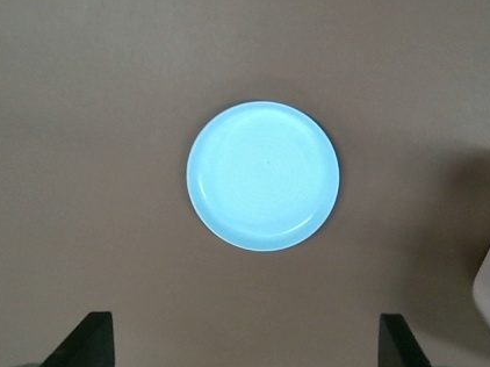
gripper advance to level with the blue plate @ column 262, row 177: 40.2 cm.
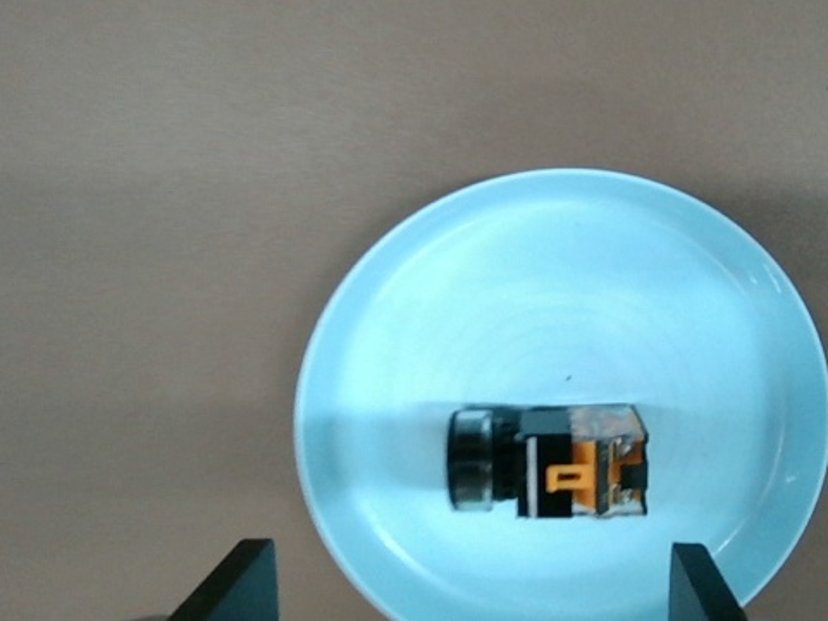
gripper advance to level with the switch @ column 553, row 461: 5.4 cm.
